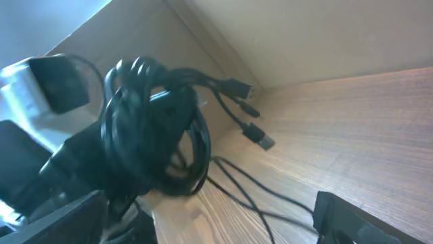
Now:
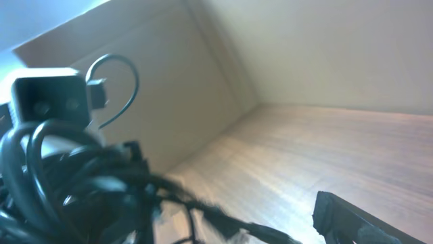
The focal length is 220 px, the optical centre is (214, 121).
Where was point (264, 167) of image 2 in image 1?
[277, 153]
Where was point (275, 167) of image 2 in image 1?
[289, 151]
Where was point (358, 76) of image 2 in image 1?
[359, 39]
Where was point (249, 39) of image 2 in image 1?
[238, 26]
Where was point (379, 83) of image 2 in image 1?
[384, 41]
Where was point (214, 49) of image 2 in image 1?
[205, 43]
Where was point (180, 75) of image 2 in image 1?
hidden
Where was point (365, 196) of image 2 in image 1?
[390, 165]
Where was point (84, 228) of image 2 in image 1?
on the gripper
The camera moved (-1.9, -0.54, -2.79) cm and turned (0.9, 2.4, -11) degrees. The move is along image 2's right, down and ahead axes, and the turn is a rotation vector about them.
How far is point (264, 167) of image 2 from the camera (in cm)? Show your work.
In image 1: (277, 153)
Lens distortion: small
Without the rotation = (277, 153) rotated by (-0.9, -2.4, 11) degrees = (260, 167)
Shift in x = 260 - 264 = -4 px, too small to triangulate
Estimated depth ≈ 67.9 cm
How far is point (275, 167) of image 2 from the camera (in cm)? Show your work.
In image 1: (289, 151)
Lens distortion: small
Without the rotation = (289, 151) rotated by (-0.9, -2.4, 11) degrees = (272, 167)
Shift in x = 272 - 275 = -3 px, too small to triangulate
Estimated depth ≈ 65.2 cm
